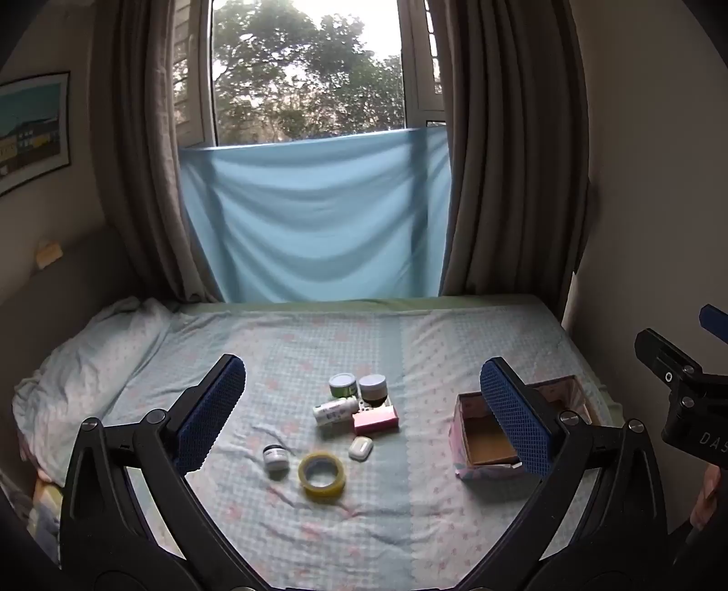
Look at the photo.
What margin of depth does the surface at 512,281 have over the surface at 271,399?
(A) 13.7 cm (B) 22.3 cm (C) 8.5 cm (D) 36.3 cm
(D)

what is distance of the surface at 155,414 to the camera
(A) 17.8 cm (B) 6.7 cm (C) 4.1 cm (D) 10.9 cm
(B)

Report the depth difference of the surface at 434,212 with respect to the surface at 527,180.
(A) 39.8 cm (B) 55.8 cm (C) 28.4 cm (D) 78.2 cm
(C)

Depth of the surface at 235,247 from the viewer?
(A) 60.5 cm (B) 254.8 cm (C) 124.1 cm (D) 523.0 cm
(C)

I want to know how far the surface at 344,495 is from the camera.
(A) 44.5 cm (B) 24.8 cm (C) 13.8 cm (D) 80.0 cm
(A)

